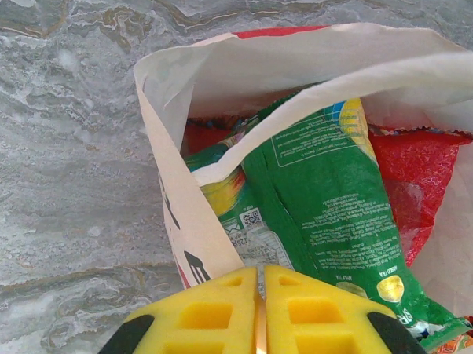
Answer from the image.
- How far must the jaws travel forward to reach the level of the green packet @ [328, 189]?
- around 61 mm
- Along the gripper's axis, how far is the red packet @ [423, 173] ahead of the jaws?
- around 92 mm
- Relative to the TCP, is the green packet @ [328, 189] off to the right? Return a boolean.
- true
- Give the lateral move that would center the gripper on the red packet @ [423, 173].
- 97 mm right
